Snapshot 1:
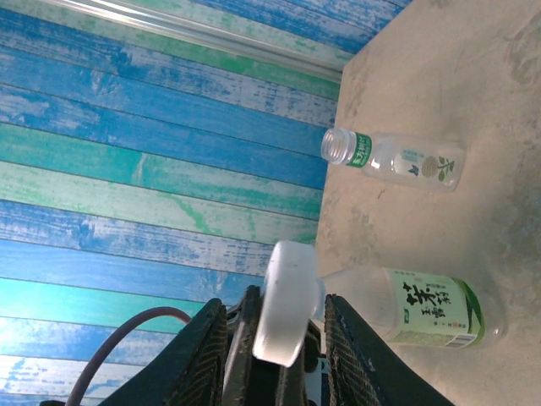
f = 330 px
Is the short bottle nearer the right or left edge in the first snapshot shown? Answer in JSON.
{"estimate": "right"}
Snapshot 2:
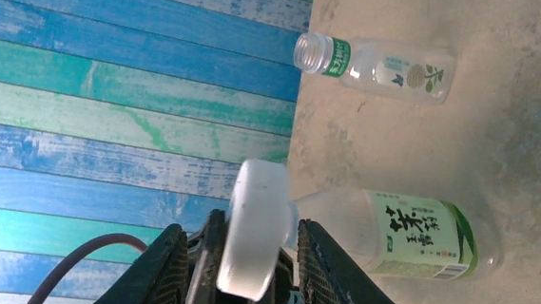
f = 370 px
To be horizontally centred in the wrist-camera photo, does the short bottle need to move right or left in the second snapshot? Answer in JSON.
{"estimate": "left"}
